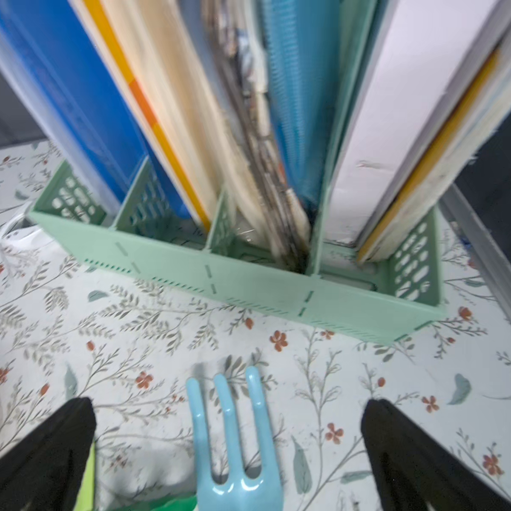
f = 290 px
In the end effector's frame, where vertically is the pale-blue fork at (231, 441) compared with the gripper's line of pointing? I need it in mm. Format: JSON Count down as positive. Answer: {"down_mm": 147}
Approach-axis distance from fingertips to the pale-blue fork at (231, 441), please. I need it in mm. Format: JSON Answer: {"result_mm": 82}
